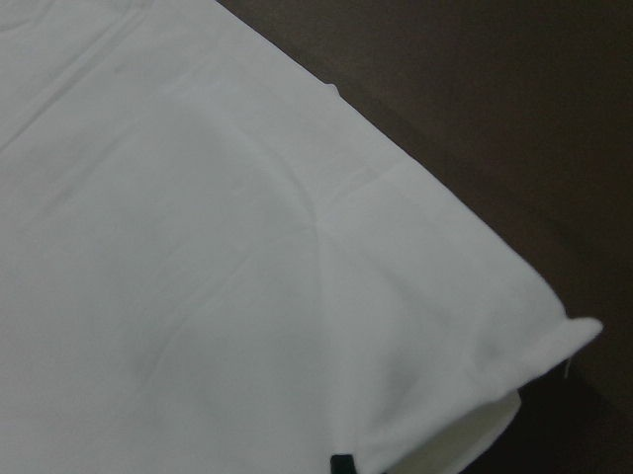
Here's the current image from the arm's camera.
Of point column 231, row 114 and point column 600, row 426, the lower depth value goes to point column 600, row 426.
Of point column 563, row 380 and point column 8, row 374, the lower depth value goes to point column 563, row 380.
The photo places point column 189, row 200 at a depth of 291 mm.
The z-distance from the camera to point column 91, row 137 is 325 mm.
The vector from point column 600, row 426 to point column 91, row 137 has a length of 349 mm.
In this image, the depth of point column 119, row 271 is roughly 293 mm.
